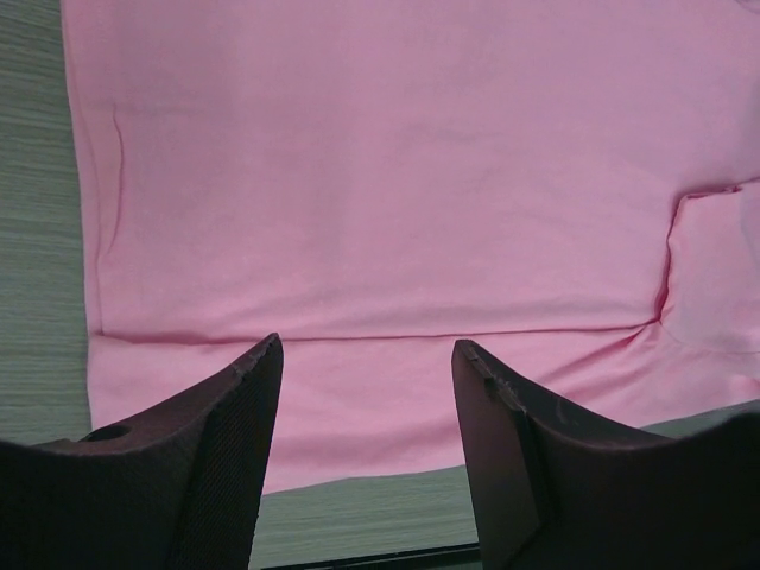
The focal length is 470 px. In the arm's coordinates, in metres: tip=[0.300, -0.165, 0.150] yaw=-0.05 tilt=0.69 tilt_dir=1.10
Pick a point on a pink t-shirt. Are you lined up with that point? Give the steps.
Pink t-shirt: pixel (378, 183)
Going straight down, the gripper lands at: (299, 262)
Gap right in the image ≈ 0.048 m
Gap up in the image ≈ 0.044 m
Image right, in the arm's axes = (cos(yaw), sin(yaw)) = (cos(-0.05), sin(-0.05)) = (0.999, -0.050)
Image up, in the arm's axes = (-sin(yaw), cos(yaw)) = (0.050, 0.999)
Move = gap right × image right + gap up × image up = 0.048 × (0.999, -0.050) + 0.044 × (0.050, 0.999) = (0.050, 0.042) m
New position = tip + move = (0.300, -0.165) + (0.050, 0.042) = (0.350, -0.123) m
Distance to move = √(0.050² + 0.042²) = 0.065 m
Lined up (within 0.02 m)? 0.065 ≥ 0.02, so no
